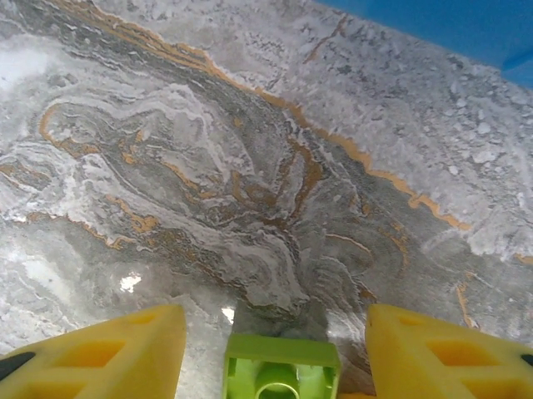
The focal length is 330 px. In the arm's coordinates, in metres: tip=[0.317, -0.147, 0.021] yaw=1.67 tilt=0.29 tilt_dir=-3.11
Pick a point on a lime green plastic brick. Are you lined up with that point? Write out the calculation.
Lime green plastic brick: at (265, 367)
Where the gripper would land: (274, 311)
Gap right in the image ≈ -0.003 m
Gap up in the image ≈ -0.015 m
Image right, in the arm's axes = (cos(yaw), sin(yaw)) = (cos(1.67), sin(1.67)) = (-0.099, 0.995)
Image up, in the arm's axes = (-sin(yaw), cos(yaw)) = (-0.995, -0.099)
Move = gap right · image right + gap up · image up = -0.003 · (-0.099, 0.995) + (-0.015) · (-0.995, -0.099) = (0.015, -0.002) m
Target = tip + move = (0.317, -0.147) + (0.015, -0.002) = (0.332, -0.149) m
Length of the move = √(0.015² + (-0.002)²) = 0.015 m
Lined up (within 0.02 m)? 0.015 < 0.02, so yes
